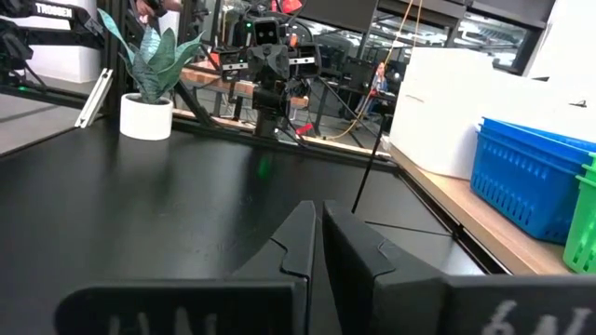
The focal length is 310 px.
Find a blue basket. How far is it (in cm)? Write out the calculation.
Position in the image: (528, 161)
Edge pixels: (516, 223), (539, 130)
Size in pixels = √((539 − 516)² + (223 − 130)²) = 96 px
True size ≈ 7.3 cm
Distance from the camera = focal length × true size / size in pixels = 310 × 7.3 / 96 = 23.6 cm
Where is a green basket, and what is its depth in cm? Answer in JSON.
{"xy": [580, 247], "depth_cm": 18.3}
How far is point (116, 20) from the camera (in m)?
0.647
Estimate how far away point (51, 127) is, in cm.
54.7
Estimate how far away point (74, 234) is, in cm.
31.3
